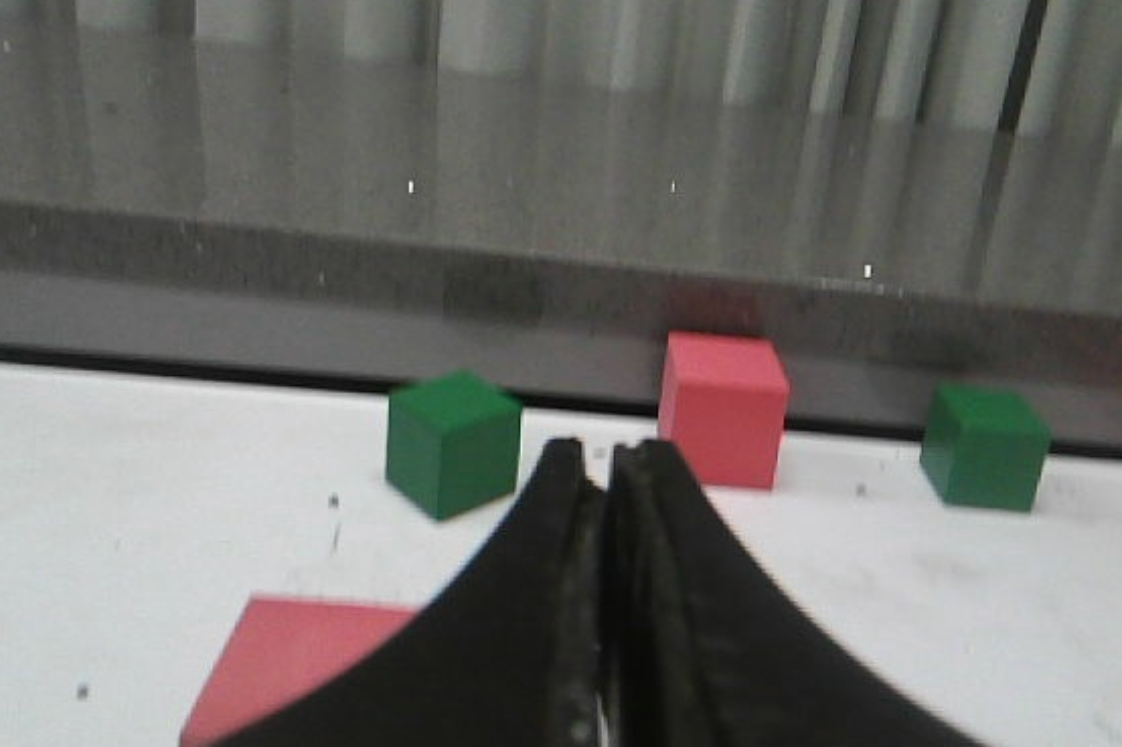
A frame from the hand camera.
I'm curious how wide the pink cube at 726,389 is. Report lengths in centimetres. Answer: 6.4 cm
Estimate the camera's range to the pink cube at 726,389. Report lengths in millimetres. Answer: 512 mm
